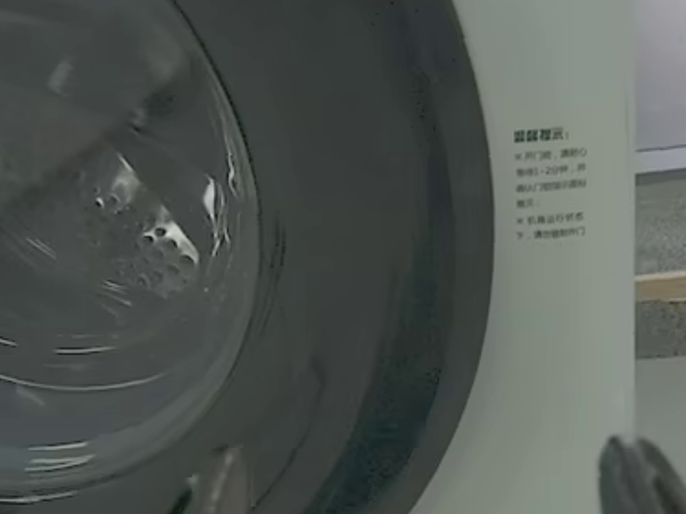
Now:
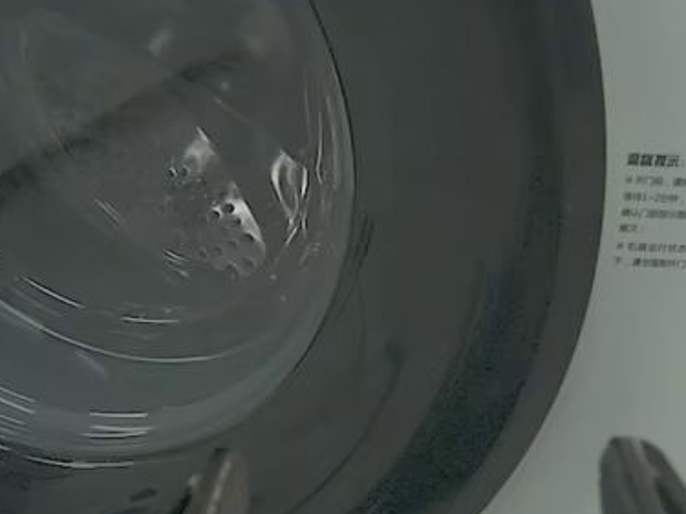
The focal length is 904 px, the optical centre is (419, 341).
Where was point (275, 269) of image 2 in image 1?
[206, 284]
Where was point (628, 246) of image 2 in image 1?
[527, 220]
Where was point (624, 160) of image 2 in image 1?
[510, 138]
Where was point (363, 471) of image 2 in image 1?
[304, 467]
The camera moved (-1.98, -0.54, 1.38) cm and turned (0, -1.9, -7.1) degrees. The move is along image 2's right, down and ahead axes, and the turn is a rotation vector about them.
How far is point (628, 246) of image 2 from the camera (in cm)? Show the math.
Same point in image 1: (527, 220)
Lens distortion: small
Corrected for the turn = (527, 220) rotated by (0, 1.9, 7.1) degrees = (572, 236)
Parallax in x = 572 - 628 = -56 px
Pixels from centre = 572 - 419 = 153 px
Depth = (focal length * move right - pixels from centre * move ahead) / parallax = (904 * (-1.98) - 153 * 1.38) / (-56) = (-1789.92 - 211.14) / (-56) = -2001.06 / (-56) = 35.7 cm
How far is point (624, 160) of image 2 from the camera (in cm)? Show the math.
Same point in image 1: (510, 138)
Lens distortion: small
Corrected for the turn = (510, 138) rotated by (0, 1.9, 7.1) degrees = (565, 152)
Parallax in x = 565 - 624 = -59 px
Pixels from centre = 565 - 419 = 146 px
Depth = (focal length * move right - pixels from centre * move ahead) / parallax = (904 * (-1.98) - 146 * 1.38) / (-59) = (-1789.92 - 201.48) / (-59) = -1991.4 / (-59) = 33.8 cm
